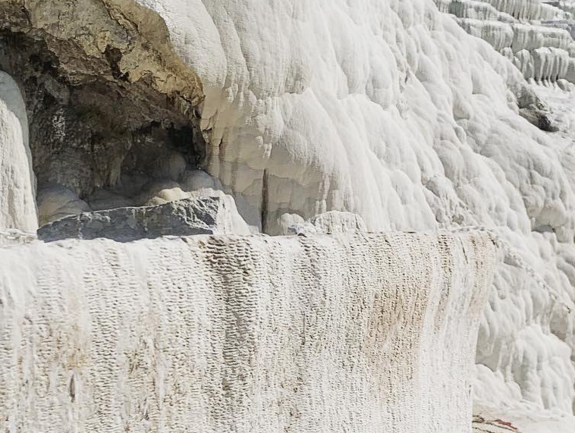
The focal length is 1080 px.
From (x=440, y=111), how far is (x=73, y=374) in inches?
347

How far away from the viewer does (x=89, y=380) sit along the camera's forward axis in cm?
224

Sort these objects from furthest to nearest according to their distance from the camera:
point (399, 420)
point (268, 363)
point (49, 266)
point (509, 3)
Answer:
point (509, 3) > point (399, 420) > point (268, 363) > point (49, 266)

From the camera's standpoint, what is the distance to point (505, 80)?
12.6 meters

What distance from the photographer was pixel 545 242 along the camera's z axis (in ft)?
36.5

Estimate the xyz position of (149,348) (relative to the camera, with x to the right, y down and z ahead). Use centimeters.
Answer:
(-30, 29, 235)

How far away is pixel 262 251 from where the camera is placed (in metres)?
2.67

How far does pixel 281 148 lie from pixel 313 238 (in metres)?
4.67

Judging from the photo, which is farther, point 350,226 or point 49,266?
point 350,226

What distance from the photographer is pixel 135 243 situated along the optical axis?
2.42 meters

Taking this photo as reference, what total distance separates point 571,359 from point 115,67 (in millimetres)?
5926

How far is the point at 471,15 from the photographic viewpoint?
17.0 metres

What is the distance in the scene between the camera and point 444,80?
11.0m

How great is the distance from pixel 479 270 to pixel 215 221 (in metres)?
0.96

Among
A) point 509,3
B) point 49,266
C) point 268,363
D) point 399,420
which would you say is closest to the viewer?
point 49,266

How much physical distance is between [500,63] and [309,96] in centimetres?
553

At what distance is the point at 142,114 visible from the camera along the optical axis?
23.9 ft

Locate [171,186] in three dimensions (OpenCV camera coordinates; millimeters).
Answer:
(-766, -199, 7197)

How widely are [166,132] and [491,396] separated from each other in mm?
3874

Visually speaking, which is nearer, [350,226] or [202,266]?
[202,266]

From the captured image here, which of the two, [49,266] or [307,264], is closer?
[49,266]

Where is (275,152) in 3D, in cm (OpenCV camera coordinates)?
(-8, -44, 750)

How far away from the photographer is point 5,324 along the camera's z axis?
2049 millimetres
